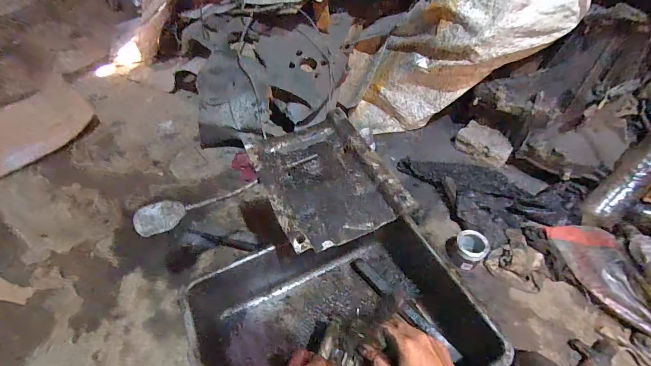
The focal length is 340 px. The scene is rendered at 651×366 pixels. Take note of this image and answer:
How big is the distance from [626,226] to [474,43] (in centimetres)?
57.3

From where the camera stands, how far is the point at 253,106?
100.1 centimetres

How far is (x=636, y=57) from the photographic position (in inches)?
29.64

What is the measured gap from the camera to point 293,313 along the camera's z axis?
0.594m

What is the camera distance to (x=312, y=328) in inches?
22.92

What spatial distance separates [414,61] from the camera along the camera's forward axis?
931 mm

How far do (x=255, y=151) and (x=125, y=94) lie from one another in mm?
1151

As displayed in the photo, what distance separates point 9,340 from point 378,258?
0.798 m

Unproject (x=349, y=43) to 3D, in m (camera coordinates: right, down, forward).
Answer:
(0.076, -0.438, 1.067)

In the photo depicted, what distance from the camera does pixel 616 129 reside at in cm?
89.5

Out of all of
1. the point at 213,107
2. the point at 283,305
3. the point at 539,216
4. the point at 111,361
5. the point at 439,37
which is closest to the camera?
the point at 283,305

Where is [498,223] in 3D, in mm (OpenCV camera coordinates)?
(467, 111, 919)

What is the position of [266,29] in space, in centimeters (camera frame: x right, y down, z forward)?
(-17.3, -45.4, 100.0)

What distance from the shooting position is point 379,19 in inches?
41.11

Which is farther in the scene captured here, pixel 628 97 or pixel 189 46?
pixel 189 46

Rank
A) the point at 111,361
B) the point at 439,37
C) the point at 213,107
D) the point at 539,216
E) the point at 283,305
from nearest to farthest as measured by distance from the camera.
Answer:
1. the point at 283,305
2. the point at 111,361
3. the point at 439,37
4. the point at 539,216
5. the point at 213,107

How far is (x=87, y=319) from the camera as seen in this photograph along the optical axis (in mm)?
758

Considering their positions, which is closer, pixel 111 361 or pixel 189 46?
pixel 111 361

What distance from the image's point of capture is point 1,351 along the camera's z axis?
0.707 meters

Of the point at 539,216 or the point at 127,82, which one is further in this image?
the point at 127,82

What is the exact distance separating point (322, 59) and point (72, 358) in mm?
940

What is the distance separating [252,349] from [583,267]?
2.486 feet

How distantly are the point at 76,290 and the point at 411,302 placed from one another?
0.760 meters
